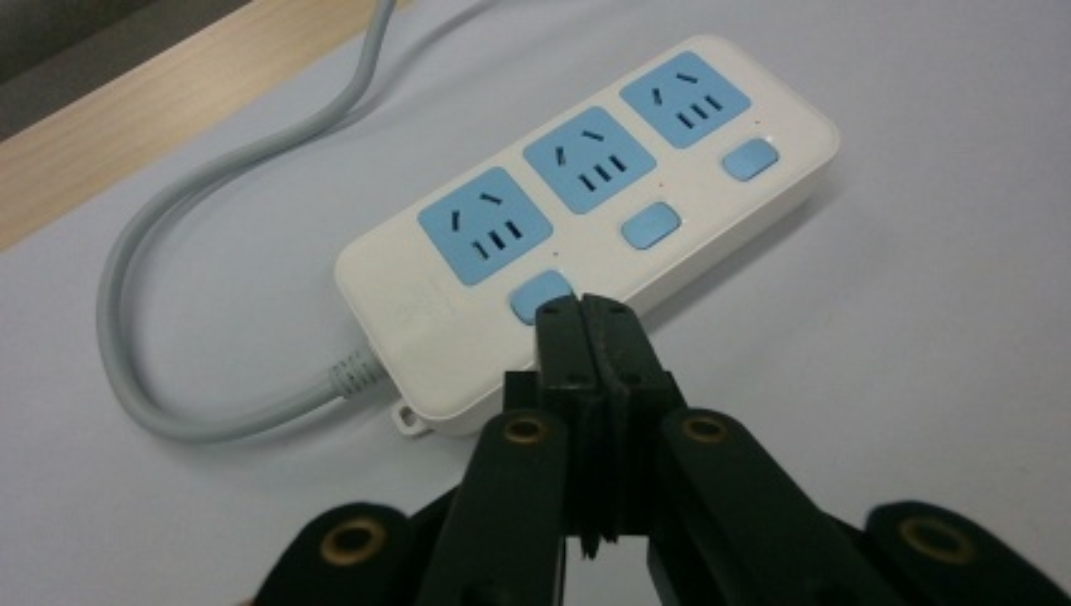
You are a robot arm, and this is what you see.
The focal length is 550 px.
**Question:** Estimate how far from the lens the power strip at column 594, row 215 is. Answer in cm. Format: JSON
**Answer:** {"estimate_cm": 17.7}

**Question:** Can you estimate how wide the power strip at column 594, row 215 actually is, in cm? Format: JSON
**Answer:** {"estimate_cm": 7.4}

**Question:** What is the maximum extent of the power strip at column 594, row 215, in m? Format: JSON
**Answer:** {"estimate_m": 0.167}

